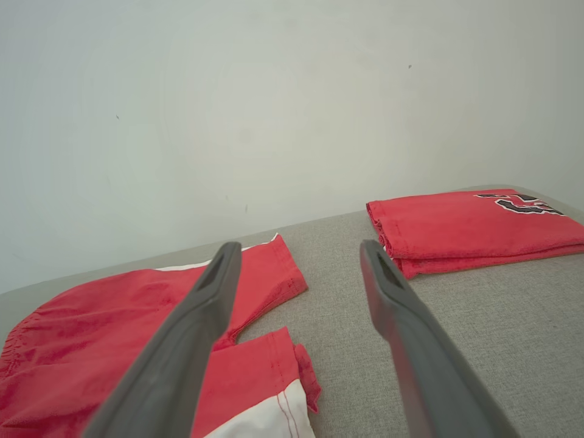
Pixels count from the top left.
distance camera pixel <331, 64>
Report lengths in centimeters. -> 57.7 cm
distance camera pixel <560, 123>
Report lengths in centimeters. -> 58.3 cm
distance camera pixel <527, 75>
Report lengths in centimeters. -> 56.0 cm
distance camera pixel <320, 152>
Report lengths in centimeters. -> 63.3 cm
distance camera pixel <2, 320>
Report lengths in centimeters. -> 43.5 cm
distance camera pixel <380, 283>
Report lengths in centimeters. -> 8.8 cm
